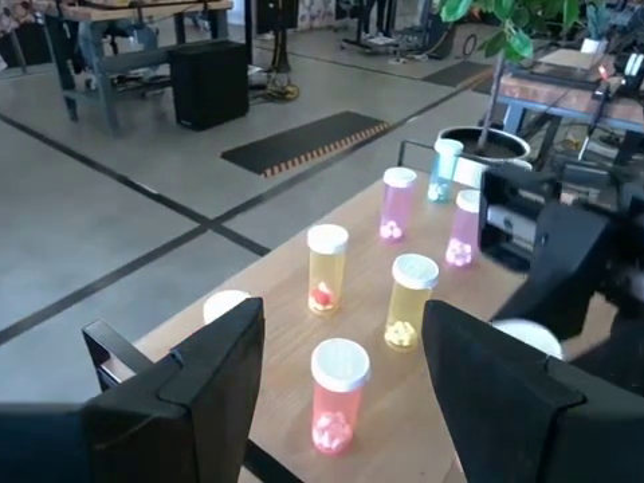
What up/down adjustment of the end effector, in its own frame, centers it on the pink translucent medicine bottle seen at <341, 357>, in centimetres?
6 cm down

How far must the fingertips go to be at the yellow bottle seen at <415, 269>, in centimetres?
16 cm

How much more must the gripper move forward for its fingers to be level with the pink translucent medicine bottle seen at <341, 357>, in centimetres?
7 cm

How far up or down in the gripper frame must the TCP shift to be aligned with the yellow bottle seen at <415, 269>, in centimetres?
5 cm down

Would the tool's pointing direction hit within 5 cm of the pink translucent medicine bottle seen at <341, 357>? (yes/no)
no

